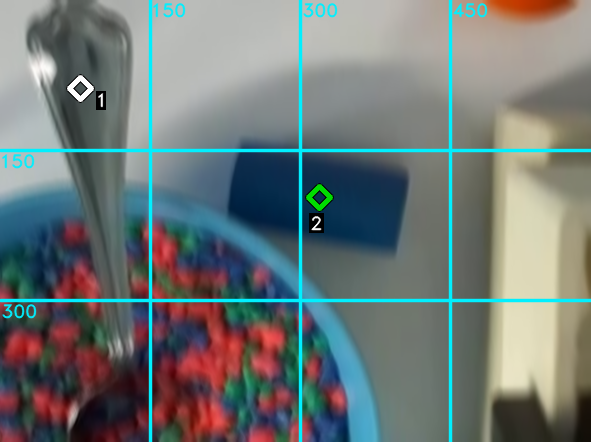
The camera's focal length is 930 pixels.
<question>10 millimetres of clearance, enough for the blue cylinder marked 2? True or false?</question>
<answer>False.</answer>
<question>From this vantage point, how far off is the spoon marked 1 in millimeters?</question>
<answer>228</answer>
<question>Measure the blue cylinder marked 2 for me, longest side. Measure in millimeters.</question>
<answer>61</answer>
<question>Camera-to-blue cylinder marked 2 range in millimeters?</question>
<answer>321</answer>
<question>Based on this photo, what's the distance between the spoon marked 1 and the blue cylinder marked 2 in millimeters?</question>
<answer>107</answer>
